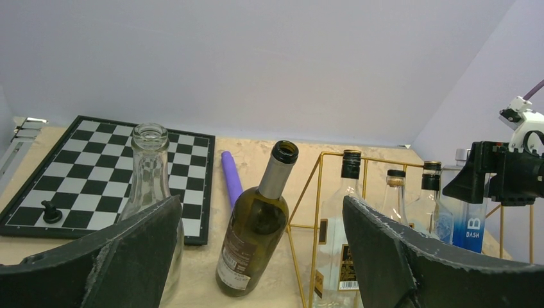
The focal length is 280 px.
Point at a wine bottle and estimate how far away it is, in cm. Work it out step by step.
Position in the image: (259, 216)
Edges: (233, 210), (285, 227)
Size in pixels = sqrt((285 - 233)^2 + (227 - 210)^2) = 55 px
Physical size: about 6.9 cm
Distance from the camera = focal length * physical size / size in pixels = 280 * 6.9 / 55 = 35.1 cm
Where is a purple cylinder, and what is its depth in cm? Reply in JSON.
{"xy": [227, 160], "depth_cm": 64.5}
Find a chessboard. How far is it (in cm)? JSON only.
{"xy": [80, 179], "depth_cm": 50.3}
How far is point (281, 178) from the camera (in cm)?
30.7
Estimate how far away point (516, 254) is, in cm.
71.4
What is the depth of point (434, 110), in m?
0.95
